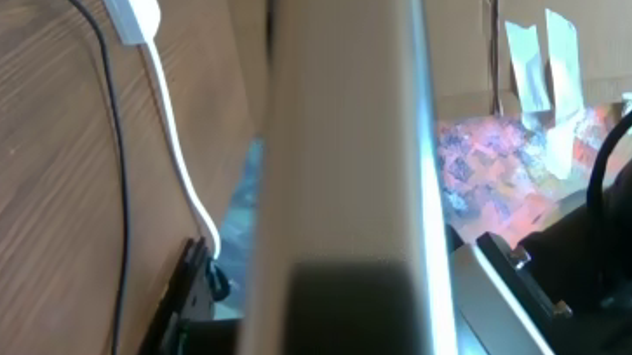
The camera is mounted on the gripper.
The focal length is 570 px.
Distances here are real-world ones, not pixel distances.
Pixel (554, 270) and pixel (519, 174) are 35.5 in apart.
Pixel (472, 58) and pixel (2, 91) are 30.3 in apart.
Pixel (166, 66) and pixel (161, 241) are 7.6 in apart.
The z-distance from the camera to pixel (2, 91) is 14.4 in.
